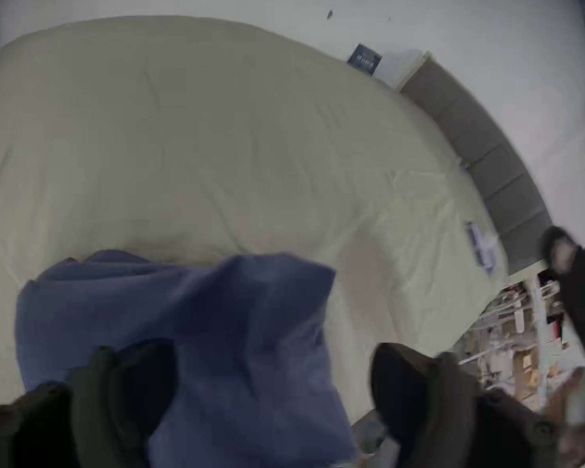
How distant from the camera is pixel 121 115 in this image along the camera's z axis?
20.2 centimetres

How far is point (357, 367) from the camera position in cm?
23.2

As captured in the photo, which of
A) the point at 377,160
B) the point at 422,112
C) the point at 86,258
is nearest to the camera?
the point at 86,258

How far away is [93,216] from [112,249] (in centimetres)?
4.0

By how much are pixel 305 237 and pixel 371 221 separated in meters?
0.144

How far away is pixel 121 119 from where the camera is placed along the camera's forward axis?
0.200 metres

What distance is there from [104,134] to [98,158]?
4.0cm

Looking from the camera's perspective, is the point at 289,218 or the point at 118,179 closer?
the point at 118,179

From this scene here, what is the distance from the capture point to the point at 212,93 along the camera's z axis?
30.2 cm

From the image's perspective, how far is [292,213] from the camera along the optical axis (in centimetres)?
26.9

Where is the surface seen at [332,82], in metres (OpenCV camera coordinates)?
(0.140, -0.504, 0.636)

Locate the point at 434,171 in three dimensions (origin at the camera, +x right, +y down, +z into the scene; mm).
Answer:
(518, -232, 699)

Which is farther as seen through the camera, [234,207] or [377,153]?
[377,153]

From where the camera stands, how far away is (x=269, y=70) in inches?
17.94

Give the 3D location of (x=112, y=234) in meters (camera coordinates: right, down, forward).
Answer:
(-0.156, -0.001, 0.153)

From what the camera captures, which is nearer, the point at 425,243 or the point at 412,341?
the point at 412,341

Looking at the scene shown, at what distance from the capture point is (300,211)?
0.277 metres

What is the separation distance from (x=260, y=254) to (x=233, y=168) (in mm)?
110

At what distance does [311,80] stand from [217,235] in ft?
1.887

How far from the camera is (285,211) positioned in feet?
0.869

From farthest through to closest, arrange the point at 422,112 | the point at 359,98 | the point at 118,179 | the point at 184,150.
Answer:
the point at 422,112
the point at 359,98
the point at 184,150
the point at 118,179

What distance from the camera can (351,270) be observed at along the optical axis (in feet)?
0.930

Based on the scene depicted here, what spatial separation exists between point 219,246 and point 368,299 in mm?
201
